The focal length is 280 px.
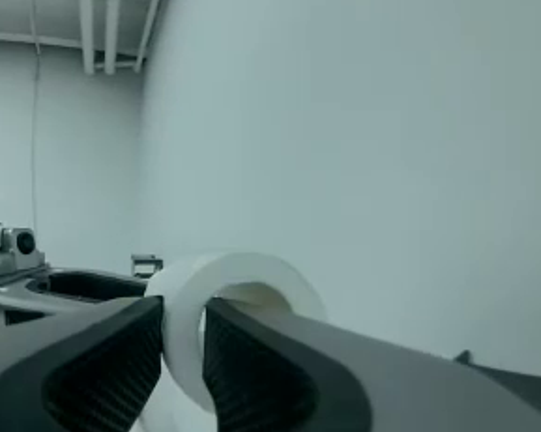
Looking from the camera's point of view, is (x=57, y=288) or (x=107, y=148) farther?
(x=107, y=148)

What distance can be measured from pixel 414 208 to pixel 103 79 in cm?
245.7

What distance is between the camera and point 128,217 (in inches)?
74.36

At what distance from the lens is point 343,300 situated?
0.268 meters

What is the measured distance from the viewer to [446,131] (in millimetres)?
186

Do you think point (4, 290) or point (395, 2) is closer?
point (4, 290)

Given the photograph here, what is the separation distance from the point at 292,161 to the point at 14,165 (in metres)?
2.196

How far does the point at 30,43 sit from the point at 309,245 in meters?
2.771

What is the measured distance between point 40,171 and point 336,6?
85.83 inches

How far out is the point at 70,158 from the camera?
5.582 ft

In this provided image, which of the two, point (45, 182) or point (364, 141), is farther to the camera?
point (45, 182)

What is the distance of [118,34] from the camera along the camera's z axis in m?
1.617

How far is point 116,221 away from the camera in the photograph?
184.7 centimetres

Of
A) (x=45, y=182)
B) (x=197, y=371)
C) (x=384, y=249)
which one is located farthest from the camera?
(x=45, y=182)

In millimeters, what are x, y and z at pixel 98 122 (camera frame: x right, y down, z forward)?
(-1319, -708, 1824)

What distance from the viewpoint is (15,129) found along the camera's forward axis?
1.487 meters

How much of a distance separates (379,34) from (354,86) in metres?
0.053

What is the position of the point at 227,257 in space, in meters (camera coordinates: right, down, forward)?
(-0.017, 0.017, 0.113)

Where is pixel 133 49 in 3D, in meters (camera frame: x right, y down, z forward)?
(-1.040, -1.323, 1.801)

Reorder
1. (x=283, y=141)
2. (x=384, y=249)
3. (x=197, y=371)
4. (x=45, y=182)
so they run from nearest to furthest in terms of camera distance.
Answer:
(x=197, y=371) < (x=384, y=249) < (x=283, y=141) < (x=45, y=182)

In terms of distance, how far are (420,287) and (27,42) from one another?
2.751 meters

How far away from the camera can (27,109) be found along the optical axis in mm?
1533

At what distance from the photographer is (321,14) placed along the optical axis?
0.283 metres
